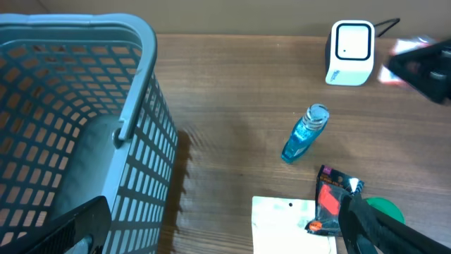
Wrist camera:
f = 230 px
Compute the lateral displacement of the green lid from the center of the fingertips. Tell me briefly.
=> About 25.2 cm to the right, I think.
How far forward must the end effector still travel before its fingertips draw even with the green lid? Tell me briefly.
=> The green lid is 19.2 cm ahead.
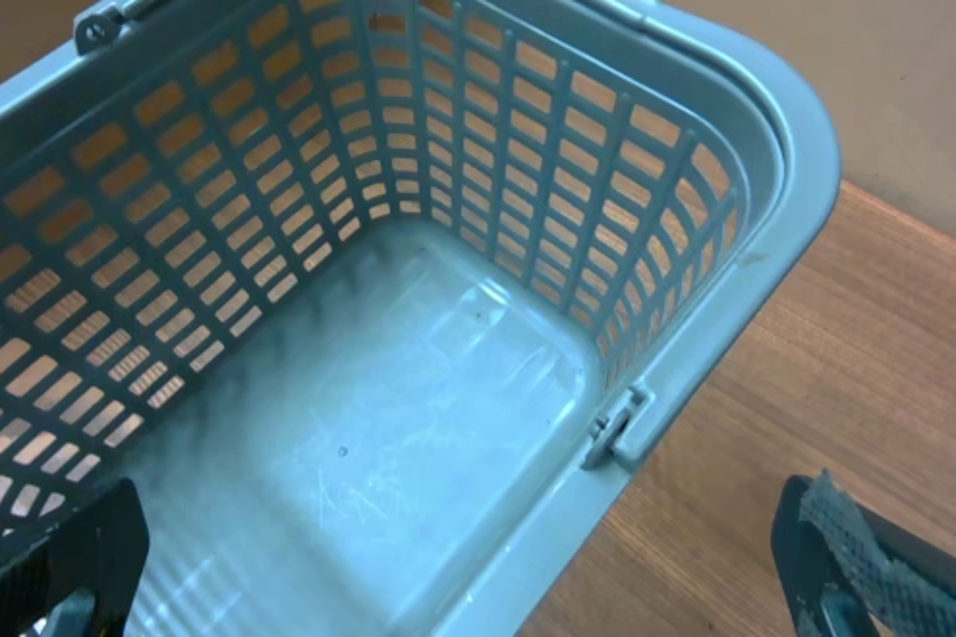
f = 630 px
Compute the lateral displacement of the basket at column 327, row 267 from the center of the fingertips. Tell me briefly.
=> About 10.7 cm to the left, I think.
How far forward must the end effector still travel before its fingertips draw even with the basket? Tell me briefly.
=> The basket is 38.3 cm ahead.
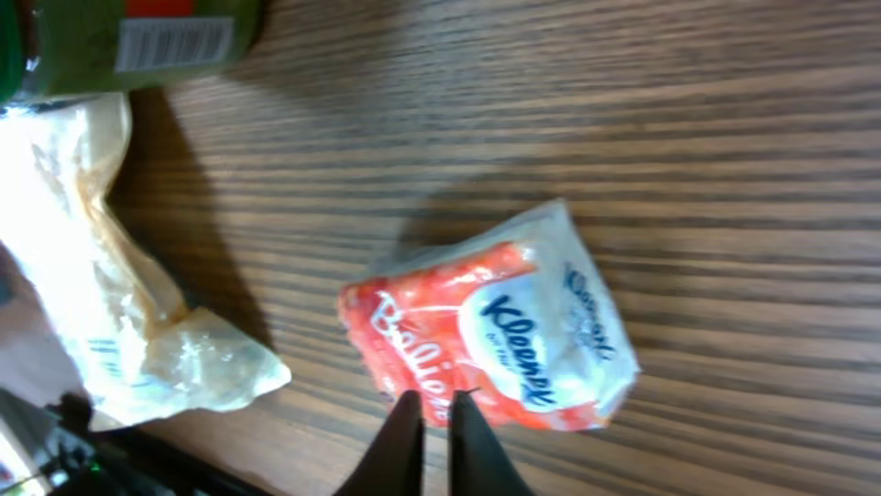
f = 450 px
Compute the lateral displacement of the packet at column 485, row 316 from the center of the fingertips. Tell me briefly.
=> About 1.1 cm to the right, I think.
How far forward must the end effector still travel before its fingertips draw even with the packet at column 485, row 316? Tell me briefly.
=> The packet at column 485, row 316 is 1.1 cm ahead.
